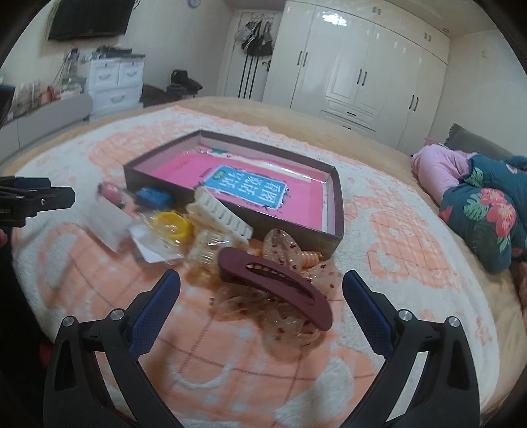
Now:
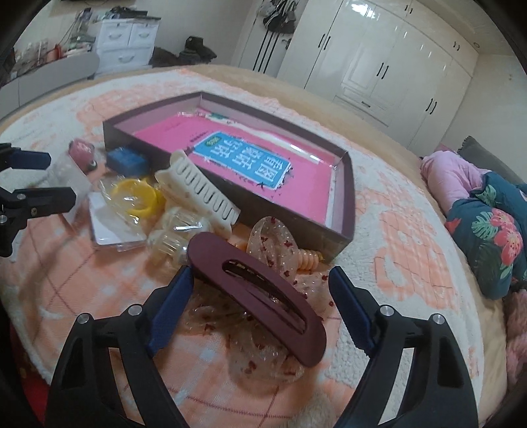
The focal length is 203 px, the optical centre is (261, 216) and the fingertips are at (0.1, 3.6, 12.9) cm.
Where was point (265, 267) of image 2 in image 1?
[277, 265]
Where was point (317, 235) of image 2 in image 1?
[315, 238]
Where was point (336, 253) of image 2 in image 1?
[332, 250]
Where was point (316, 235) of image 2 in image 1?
[314, 238]
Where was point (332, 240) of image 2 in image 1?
[327, 240]
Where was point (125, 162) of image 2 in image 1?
[154, 199]
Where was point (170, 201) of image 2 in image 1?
[198, 227]
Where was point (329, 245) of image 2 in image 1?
[326, 245]
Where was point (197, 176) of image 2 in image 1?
[218, 205]
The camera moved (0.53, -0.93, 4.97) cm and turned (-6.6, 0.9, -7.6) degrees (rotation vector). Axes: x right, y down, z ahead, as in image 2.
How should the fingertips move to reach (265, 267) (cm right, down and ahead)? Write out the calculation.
Same point in image 1: (277, 265)
Lens distortion: small
With the camera's turn undone = (277, 265) rotated by (6.6, -0.9, 7.6) degrees = (269, 242)
Disparity in y = 242 - 267 = -25 px
Pixels from centre = 242 - 216 = 26 px
Depth = (focal length * move down - pixels from centre * move ahead) / disparity = (203 * (-0.93) - 26 * 4.97) / (-25) = (-188.79 - 129.22) / (-25) = -318.01 / (-25) = 12.7 cm
Right of the camera = (x - centre x) * depth / focal length = (265 - 261) * 12.7 / 203 = 0.3 cm
Down from the camera = (y - centre y) * depth / focal length = (267 - 216) * 12.7 / 203 = 3.2 cm
From the fingertips = (right, down, depth) - fingertips = (0.3, 3.2, 12.7) - (0.1, 3.6, 12.9) = (0.2, -0.4, -0.2) cm
Between the fingers? yes
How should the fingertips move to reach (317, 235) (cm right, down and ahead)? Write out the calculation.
Same point in image 1: (315, 238)
Lens distortion: small
With the camera's turn undone = (315, 238) rotated by (6.6, -0.9, 7.6) degrees = (309, 221)
Disparity in y = 221 - 235 = -14 px
Pixels from centre = 221 - 216 = 5 px
Depth = (focal length * move down - pixels from centre * move ahead) / disparity = (203 * (-0.93) - 5 * 4.97) / (-14) = (-188.79 - 24.85) / (-14) = -213.64 / (-14) = 15.3 cm
Right of the camera = (x - centre x) * depth / focal length = (317 - 261) * 15.3 / 203 = 4.2 cm
Down from the camera = (y - centre y) * depth / focal length = (235 - 216) * 15.3 / 203 = 1.4 cm
From the fingertips = (right, down, depth) - fingertips = (4.2, 1.4, 15.3) - (0.1, 3.6, 12.9) = (4.1, -2.2, 2.4) cm
Between the fingers? no
